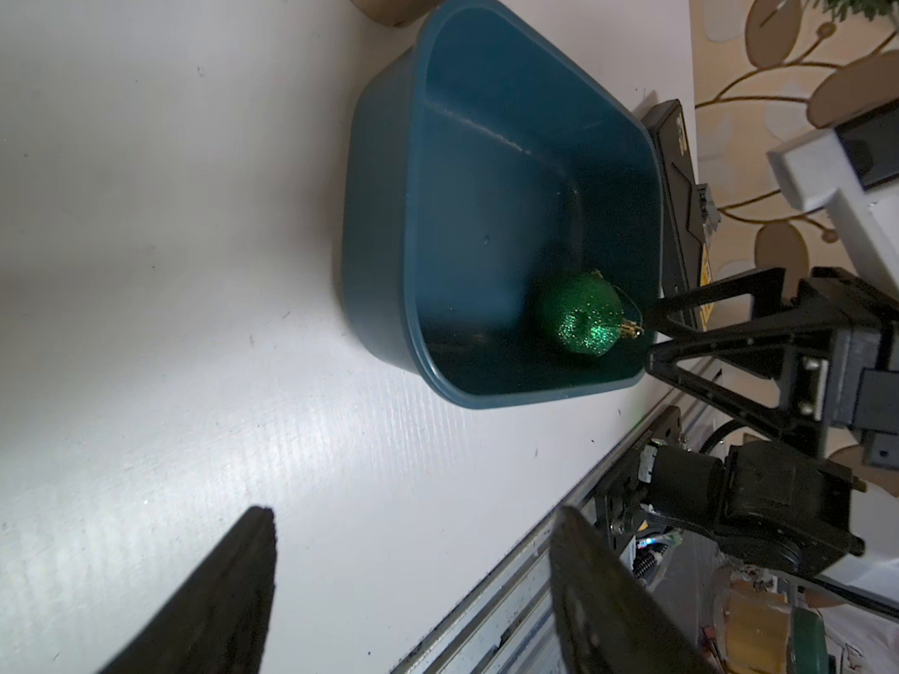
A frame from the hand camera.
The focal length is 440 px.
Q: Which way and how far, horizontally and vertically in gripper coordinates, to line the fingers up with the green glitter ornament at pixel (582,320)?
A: The gripper should go 108 mm to the right and 58 mm down.
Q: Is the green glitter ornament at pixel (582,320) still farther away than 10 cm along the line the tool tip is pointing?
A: Yes.
